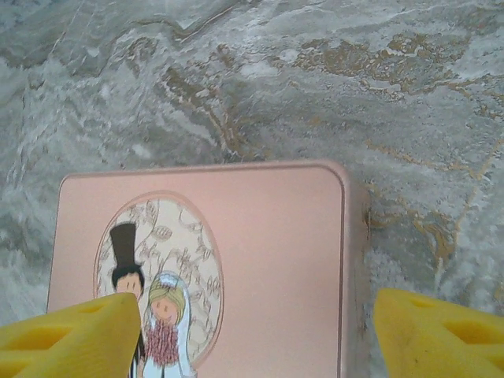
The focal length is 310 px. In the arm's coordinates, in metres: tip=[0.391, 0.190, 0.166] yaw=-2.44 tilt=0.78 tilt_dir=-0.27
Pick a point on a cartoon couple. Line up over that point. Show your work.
Cartoon couple: pixel (163, 357)
Going straight down, the gripper lands at: (320, 282)
Error right in the picture ~ -0.102 m
Error up in the picture ~ -0.049 m
Picture right, in the arm's axes = (cos(yaw), sin(yaw)) = (cos(-2.44), sin(-2.44)) = (-0.764, -0.645)
Picture up, in the arm's axes = (-sin(yaw), cos(yaw)) = (0.645, -0.764)
Move = error right * picture right + error up * picture up = -0.102 * (-0.764, -0.645) + (-0.049) * (0.645, -0.764) = (0.046, 0.103) m
New position = tip + move = (0.391, 0.190) + (0.046, 0.103) = (0.437, 0.293) m
Distance to move = sqrt(0.046**2 + 0.103**2) = 0.113 m
Lined up already (within 0.02 m)? 0.113 >= 0.02, so no
